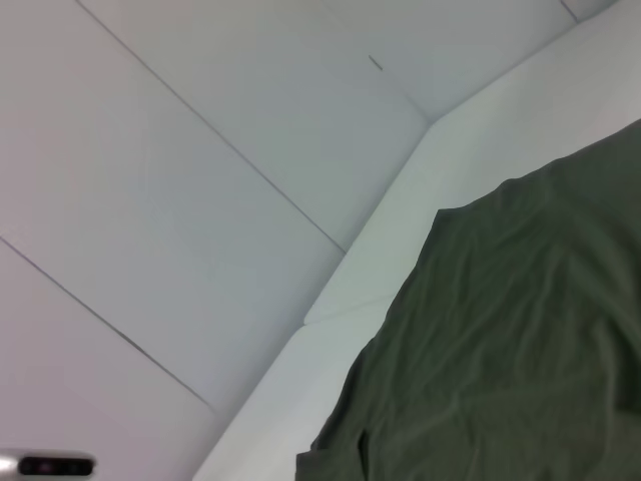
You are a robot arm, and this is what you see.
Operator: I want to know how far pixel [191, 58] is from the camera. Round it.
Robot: 115 centimetres
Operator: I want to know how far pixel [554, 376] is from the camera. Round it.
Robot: 46 centimetres
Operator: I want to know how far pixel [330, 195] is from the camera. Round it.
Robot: 124 centimetres
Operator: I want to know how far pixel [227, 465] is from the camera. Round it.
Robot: 88 centimetres
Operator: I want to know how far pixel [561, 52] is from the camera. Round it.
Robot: 103 centimetres
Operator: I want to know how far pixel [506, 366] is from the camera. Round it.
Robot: 51 centimetres
